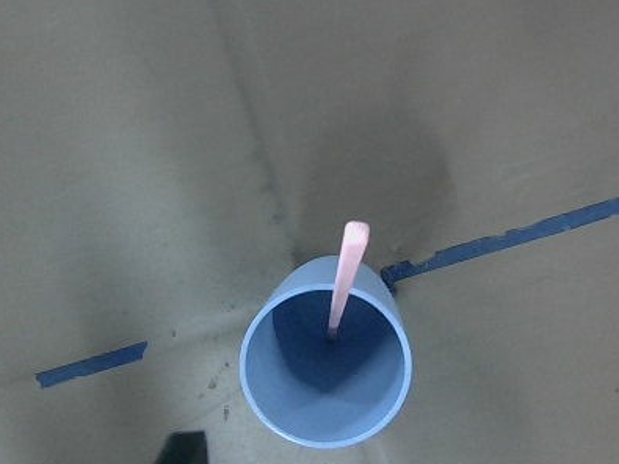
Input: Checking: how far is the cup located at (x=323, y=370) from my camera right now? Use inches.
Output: 16
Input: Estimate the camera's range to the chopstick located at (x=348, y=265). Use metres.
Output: 0.33
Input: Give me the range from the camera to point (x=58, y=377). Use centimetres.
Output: 47
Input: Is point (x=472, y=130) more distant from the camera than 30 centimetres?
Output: yep
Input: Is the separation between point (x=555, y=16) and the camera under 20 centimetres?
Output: nope
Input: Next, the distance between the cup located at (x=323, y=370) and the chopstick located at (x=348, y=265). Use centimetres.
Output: 10
